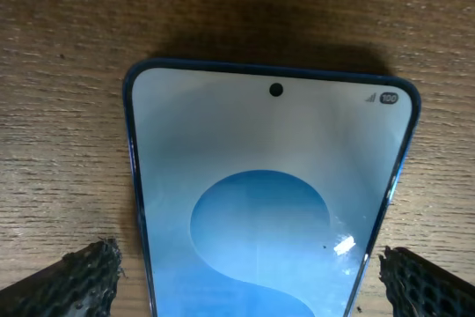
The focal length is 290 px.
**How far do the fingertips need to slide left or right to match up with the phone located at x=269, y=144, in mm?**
4 mm right

